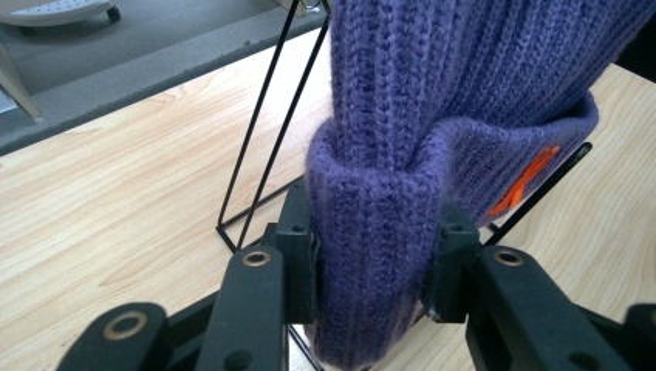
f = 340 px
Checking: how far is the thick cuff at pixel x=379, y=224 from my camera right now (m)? 0.070 m
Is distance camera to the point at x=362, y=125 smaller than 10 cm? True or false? true
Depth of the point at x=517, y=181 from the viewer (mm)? 102 mm
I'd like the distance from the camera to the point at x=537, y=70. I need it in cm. 8.1 cm
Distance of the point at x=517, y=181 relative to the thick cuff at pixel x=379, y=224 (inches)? 2.3 in
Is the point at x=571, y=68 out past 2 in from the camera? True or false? true
